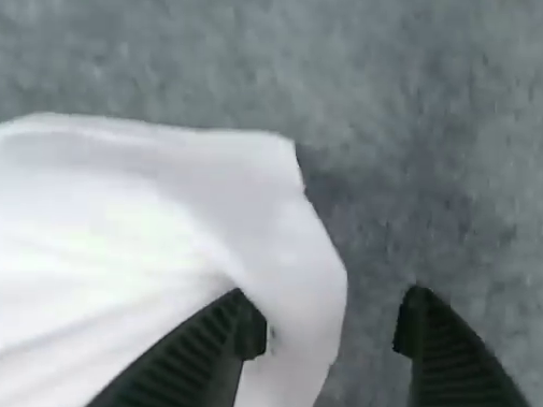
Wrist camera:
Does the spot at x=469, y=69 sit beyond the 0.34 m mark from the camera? no
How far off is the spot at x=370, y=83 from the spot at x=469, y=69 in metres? roughly 0.044 m
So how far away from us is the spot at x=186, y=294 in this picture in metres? roughly 0.154 m
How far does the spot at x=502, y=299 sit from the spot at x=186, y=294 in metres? roughly 0.126 m
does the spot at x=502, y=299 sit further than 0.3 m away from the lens no
